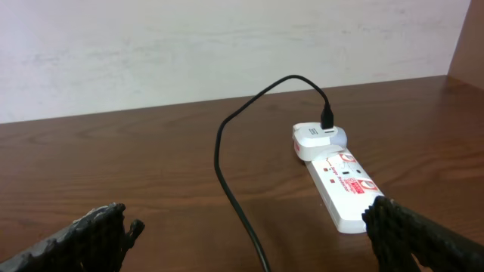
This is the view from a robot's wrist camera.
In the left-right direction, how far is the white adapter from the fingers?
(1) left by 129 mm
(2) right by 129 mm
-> (2)
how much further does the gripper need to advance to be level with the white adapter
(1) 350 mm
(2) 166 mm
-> (2)
